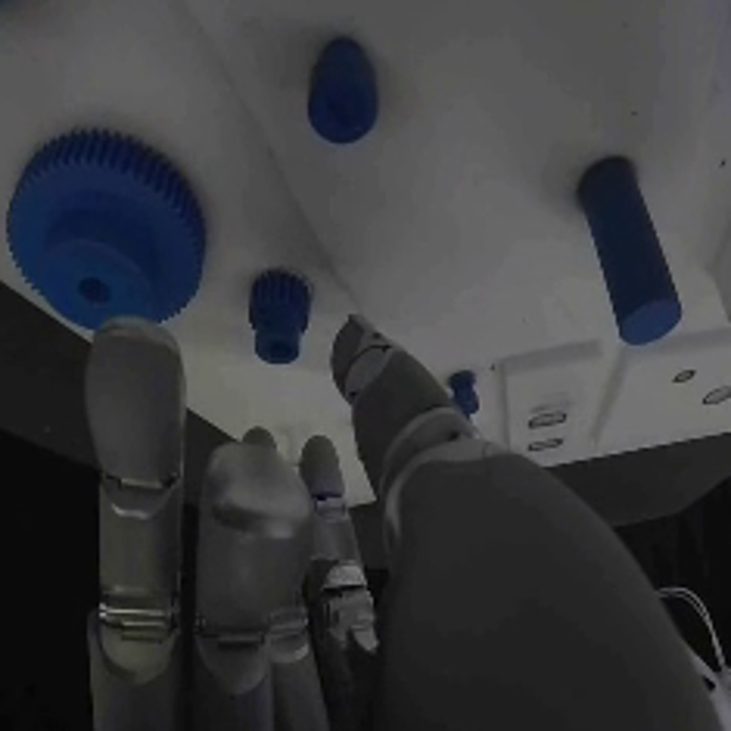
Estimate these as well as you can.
Compare point (297, 290) with point (446, 219): which one is closer to the camera?
Answer: Point (446, 219).
For this image, determine the depth of point (636, 231). Round it. Say it as you would aloud.
Answer: Nine centimetres.
Of the two, point (636, 405) and the round blue toothed gear near (104, 225), which one is farther back?
Answer: Point (636, 405).
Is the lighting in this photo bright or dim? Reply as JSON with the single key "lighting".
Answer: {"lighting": "dim"}
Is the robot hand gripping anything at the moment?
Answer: No, the hand does not appear to be gripping anything.
What's nearer the camera in this picture, point (573, 113) or point (573, 222)?
Answer: Point (573, 113).
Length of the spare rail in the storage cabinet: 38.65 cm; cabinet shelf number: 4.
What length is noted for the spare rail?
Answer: 38.65 cm
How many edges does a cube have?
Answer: A cube has twelve edges.
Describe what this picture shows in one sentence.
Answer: A grey robotic hand reaches towards a pale surface with several blue parts on it, including toothed gears and plain cylindrical pegs.
